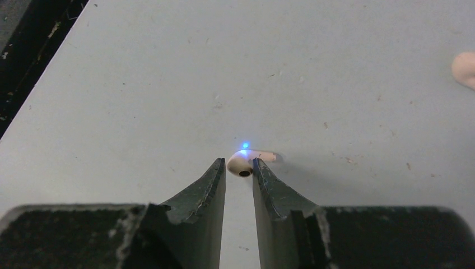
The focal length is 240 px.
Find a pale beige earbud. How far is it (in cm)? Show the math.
Pixel: (464, 61)
Endpoints: (463, 52), (463, 84)
Size in the image = 84 - 52 = 32 px
True size ≈ 1.8 cm
Depth = focal length · true size / size in the image = 240 · 1.8 / 32 = 13.5 cm
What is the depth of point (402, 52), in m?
0.14
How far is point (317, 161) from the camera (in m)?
0.16
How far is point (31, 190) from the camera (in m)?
0.18
